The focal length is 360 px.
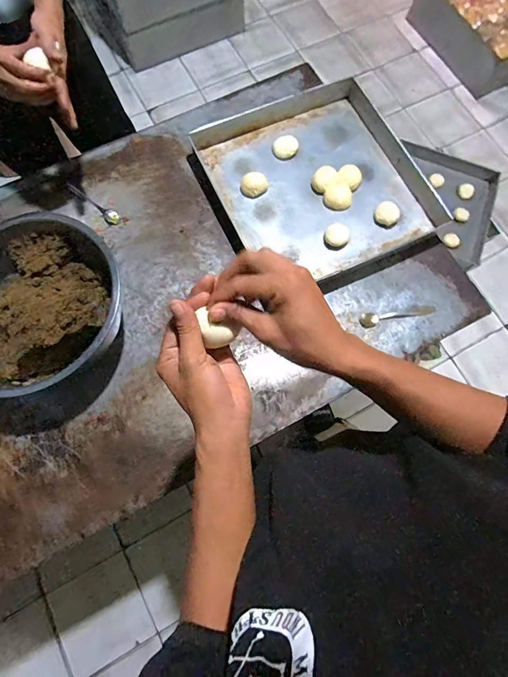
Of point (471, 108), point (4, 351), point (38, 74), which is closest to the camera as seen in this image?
point (38, 74)

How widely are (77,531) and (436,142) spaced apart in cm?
217.3

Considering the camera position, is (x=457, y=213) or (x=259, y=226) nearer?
(x=259, y=226)

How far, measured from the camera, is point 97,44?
1.79 metres

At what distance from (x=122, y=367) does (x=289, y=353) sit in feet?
1.69

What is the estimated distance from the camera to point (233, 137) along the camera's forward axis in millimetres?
913

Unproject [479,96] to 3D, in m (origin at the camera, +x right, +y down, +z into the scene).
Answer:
(1.209, -1.297, 1.934)

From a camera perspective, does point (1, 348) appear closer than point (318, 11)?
Yes

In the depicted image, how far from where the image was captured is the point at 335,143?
2.969 feet

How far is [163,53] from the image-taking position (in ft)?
6.12

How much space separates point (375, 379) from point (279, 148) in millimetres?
740

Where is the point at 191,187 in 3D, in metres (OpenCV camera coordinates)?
(-0.149, -0.360, 0.862)

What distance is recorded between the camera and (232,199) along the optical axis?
856 mm

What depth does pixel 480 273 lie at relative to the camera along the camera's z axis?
1.69 m

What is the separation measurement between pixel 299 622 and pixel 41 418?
2.152 feet

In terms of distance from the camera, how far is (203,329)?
0.35 meters

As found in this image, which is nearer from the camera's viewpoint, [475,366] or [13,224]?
[13,224]

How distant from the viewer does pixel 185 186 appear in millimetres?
866

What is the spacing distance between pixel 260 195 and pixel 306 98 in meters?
0.29

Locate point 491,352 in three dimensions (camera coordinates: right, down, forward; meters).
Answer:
(0.973, 0.055, 1.477)

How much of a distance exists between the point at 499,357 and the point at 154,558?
1.47 m

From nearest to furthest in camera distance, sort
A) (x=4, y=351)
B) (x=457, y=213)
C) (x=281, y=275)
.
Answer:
(x=281, y=275)
(x=4, y=351)
(x=457, y=213)

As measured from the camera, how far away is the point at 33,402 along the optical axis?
706mm
